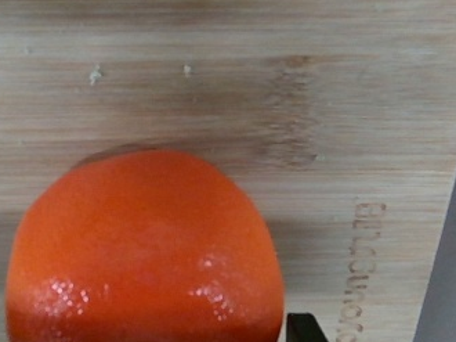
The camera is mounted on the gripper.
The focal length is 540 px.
- the orange at x=145, y=292 relative to gripper: Right by 1 centimeter, up by 3 centimeters, back by 4 centimeters.
